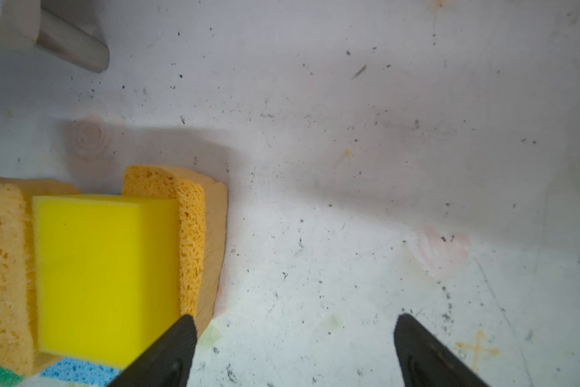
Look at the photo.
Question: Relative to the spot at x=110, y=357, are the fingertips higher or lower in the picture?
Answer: higher

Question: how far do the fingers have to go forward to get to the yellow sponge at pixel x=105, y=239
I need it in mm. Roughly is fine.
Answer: 37

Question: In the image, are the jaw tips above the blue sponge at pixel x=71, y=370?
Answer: yes

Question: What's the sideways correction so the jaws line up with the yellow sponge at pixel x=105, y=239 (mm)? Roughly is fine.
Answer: left by 100

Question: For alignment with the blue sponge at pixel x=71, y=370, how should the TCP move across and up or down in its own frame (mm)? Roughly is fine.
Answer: left by 170 / down by 98

